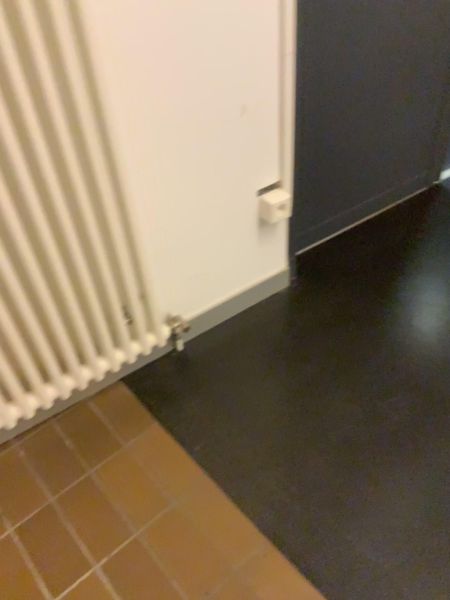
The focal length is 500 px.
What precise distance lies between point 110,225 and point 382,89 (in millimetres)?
1074

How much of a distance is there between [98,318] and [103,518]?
1.51 feet

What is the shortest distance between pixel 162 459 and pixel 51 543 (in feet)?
0.99

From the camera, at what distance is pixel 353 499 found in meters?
1.14

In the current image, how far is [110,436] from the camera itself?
4.32ft

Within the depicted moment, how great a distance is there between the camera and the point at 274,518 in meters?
1.12

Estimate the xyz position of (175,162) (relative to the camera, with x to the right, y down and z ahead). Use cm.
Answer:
(-12, -32, 120)

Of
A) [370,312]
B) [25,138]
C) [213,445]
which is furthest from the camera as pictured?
[370,312]

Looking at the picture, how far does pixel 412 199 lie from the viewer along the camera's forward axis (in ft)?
6.66

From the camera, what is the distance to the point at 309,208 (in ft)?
5.74

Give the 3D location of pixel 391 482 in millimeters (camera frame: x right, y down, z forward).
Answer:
(387, 438, 1162)

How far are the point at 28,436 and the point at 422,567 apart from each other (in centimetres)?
99

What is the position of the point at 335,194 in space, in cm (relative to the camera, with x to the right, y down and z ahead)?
(40, -35, 179)

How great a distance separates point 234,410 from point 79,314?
1.58 feet

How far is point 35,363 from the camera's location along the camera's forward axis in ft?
3.84

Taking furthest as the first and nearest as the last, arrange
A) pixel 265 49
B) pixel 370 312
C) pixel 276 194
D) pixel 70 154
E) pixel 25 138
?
pixel 370 312, pixel 276 194, pixel 265 49, pixel 70 154, pixel 25 138

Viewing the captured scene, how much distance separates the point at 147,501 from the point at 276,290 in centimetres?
78

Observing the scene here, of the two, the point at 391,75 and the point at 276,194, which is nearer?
the point at 276,194

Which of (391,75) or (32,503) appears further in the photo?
(391,75)

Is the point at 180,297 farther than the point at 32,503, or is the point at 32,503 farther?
the point at 180,297

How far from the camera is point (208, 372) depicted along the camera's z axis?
1449mm

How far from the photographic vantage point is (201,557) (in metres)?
1.07

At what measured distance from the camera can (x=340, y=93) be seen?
1548 millimetres
